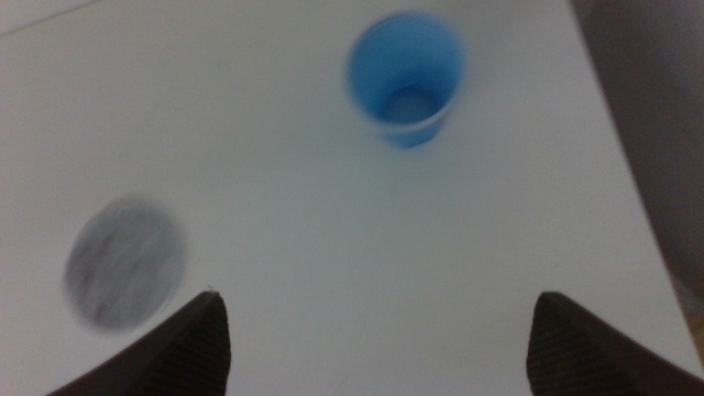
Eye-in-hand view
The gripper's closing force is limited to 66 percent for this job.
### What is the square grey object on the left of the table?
The grey object on the left is round, not square.

### Are the camera and the spot near (122, 262) less than 53 centimeters apart? Yes or no?
yes

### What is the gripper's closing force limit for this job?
The closing force limit is 66 percent.

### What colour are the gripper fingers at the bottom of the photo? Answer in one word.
Black

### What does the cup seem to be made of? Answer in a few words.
Smooth plastic

